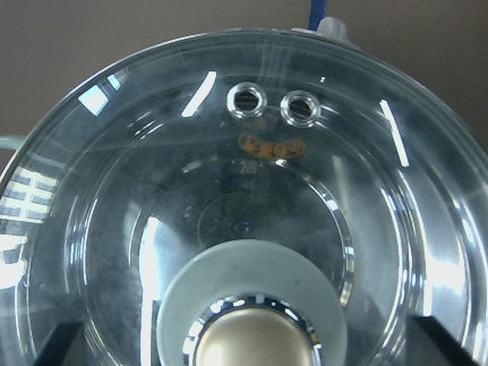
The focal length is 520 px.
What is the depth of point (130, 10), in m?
0.36
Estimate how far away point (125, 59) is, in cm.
21.9
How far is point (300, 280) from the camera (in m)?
0.17
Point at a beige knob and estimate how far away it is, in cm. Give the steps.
Location: (253, 360)
Opposite edges: (196, 358), (313, 358)
Size in pixels = 313 - 196 = 117 px
True size ≈ 3.5 cm
Distance from the camera = focal length × true size / size in pixels = 520 × 3.5 / 117 = 15.6 cm
